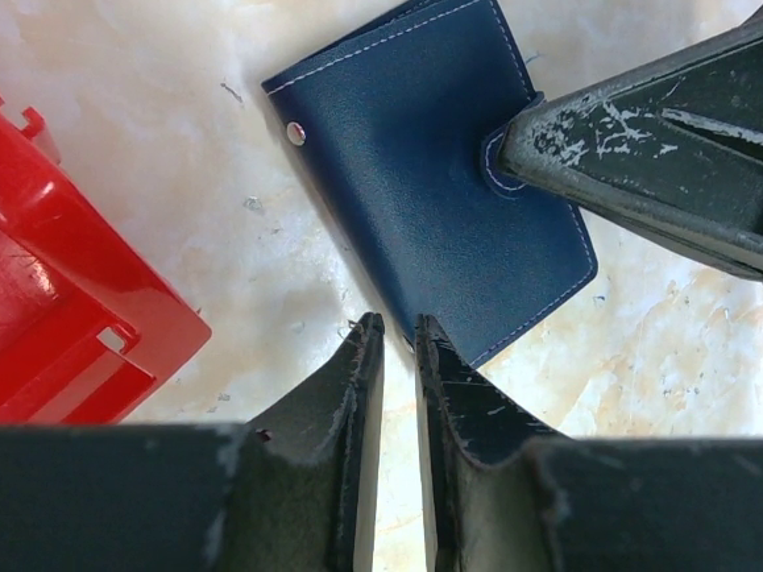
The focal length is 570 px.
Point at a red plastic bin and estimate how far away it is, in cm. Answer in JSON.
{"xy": [9, 322], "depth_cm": 13.5}
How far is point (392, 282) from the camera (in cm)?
16.7
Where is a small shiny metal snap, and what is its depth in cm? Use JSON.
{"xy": [297, 136], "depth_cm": 15.4}
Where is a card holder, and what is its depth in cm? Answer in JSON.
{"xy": [398, 103], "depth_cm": 16.2}
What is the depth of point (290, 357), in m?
0.169
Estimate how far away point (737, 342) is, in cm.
27.0
